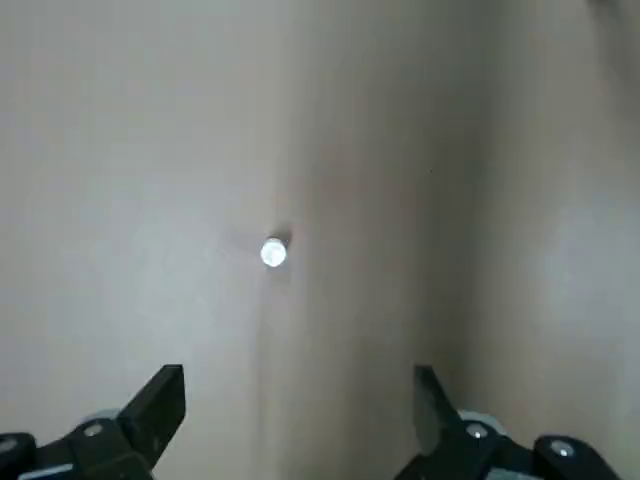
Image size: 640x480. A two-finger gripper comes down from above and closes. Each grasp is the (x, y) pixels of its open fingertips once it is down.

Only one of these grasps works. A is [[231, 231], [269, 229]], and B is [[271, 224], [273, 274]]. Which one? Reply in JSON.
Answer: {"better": "B", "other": "misses"}

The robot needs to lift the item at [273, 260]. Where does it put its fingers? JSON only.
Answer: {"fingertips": [[254, 251], [291, 247]]}

